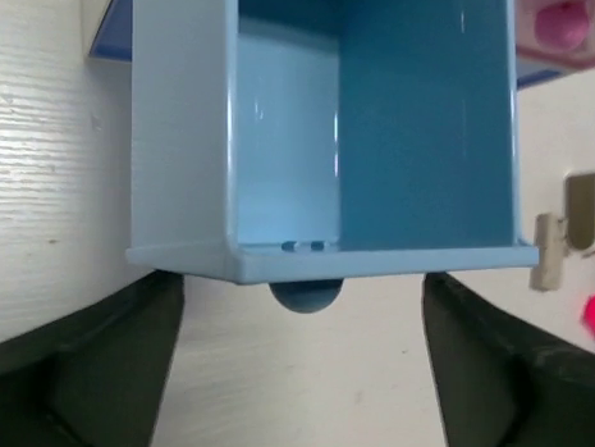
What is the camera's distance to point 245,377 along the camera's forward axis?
24.2 centimetres

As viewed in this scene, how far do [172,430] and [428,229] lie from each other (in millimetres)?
153

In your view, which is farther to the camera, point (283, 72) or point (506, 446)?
point (283, 72)

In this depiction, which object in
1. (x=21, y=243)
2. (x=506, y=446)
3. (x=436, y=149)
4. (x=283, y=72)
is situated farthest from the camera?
(x=21, y=243)

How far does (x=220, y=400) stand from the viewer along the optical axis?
0.235m

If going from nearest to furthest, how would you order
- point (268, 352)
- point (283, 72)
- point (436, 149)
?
point (436, 149), point (283, 72), point (268, 352)

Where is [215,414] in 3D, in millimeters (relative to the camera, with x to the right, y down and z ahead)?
(-38, 88, 234)

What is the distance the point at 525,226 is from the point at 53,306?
1.005ft

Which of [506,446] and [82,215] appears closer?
[506,446]

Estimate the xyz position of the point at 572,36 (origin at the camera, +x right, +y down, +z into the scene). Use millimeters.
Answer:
(104, -70, 183)

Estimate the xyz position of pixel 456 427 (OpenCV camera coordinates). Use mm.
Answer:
(36, 46, 111)

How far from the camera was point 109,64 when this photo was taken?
0.219m

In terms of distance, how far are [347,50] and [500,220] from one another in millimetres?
83

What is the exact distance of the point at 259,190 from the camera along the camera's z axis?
0.159 m

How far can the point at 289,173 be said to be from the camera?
0.164 meters

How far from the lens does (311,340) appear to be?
261 millimetres

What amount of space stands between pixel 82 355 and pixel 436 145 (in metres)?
0.100

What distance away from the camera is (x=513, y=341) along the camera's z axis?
88 mm

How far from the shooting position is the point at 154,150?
11.6 cm

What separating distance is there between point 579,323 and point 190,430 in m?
0.313

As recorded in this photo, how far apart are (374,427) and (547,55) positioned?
0.696 feet

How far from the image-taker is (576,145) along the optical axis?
1.306 ft
